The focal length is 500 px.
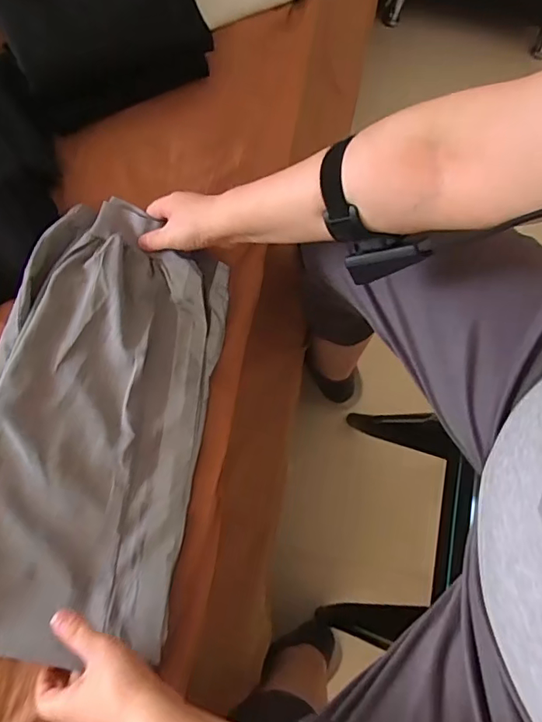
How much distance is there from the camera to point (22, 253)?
1.831 ft

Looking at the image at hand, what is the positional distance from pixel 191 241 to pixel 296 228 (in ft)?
0.396

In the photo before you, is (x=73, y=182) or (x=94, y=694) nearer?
(x=94, y=694)

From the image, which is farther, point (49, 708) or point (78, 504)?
point (78, 504)

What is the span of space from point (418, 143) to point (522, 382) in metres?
0.244

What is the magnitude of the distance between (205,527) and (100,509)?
0.111m

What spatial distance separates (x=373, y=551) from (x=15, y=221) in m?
0.806

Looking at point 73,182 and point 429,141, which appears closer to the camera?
point 429,141

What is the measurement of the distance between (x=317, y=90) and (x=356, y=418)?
589 mm

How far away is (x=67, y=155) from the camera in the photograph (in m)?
0.624

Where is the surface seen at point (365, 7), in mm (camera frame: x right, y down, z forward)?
(245, -916, 1262)

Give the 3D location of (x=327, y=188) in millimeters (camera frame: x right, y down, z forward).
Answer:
(46, -142, 406)

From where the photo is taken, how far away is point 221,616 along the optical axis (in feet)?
1.835

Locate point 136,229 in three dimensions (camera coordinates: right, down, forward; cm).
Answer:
(-15.8, -15.5, 57.1)

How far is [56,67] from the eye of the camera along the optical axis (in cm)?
59.3

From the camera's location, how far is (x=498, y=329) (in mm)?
479

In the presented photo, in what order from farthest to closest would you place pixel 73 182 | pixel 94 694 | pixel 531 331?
pixel 73 182
pixel 531 331
pixel 94 694

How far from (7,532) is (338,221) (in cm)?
43.0

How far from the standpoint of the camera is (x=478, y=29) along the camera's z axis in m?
1.334

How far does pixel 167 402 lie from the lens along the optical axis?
541 mm

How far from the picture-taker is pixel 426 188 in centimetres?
36.7

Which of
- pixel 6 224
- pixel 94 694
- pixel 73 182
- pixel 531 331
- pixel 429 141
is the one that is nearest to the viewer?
pixel 429 141

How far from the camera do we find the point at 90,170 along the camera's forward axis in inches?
24.89
